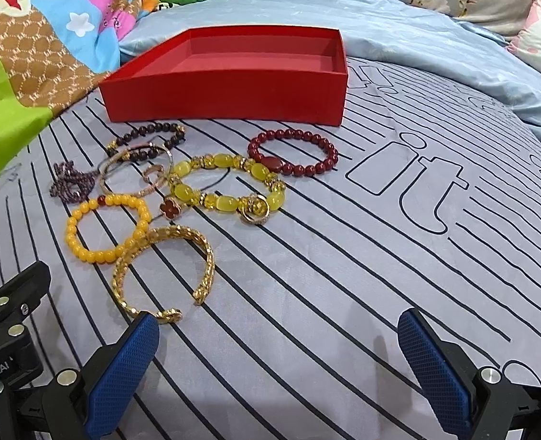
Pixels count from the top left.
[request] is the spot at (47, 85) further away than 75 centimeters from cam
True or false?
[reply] false
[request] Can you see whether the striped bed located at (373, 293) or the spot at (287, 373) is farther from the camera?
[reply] the striped bed located at (373, 293)
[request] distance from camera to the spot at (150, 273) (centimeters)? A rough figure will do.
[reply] approximately 15 centimeters
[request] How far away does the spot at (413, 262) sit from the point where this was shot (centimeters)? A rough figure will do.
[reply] approximately 15 centimeters
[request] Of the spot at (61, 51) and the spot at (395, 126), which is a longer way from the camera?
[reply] the spot at (61, 51)
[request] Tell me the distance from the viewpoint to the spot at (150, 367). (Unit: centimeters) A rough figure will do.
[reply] approximately 12 centimeters
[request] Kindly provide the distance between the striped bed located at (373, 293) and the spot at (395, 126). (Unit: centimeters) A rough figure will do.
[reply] approximately 18 centimeters
